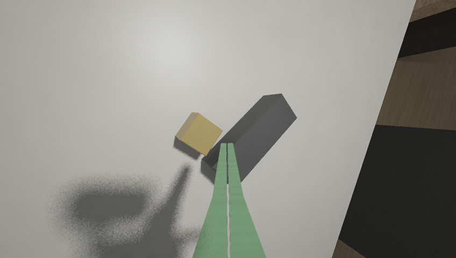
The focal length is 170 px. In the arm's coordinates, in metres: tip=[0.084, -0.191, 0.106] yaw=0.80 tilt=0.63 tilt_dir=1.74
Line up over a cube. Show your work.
Cube: at (199, 133)
Going straight down, the gripper lands at: (201, 134)
Gap right in the picture ≈ -0.002 m
Gap up in the picture ≈ 0.001 m
Picture right, in the arm's axes = (cos(yaw), sin(yaw)) = (cos(0.80), sin(0.80)) = (0.697, 0.717)
Picture up, in the arm's axes = (-sin(yaw), cos(yaw)) = (-0.717, 0.697)
Move = gap right * picture right + gap up * picture up = -0.002 * (0.697, 0.717) + 0.001 * (-0.717, 0.697) = (-0.002, -0.001) m
Goal = tip + move = (0.084, -0.191) + (-0.002, -0.001) = (0.082, -0.192) m
Distance to move = sqrt((-0.002)^2 + (-0.001)^2) = 0.002 m
Already lined up (within 0.02 m)? 0.002 < 0.02, so yes
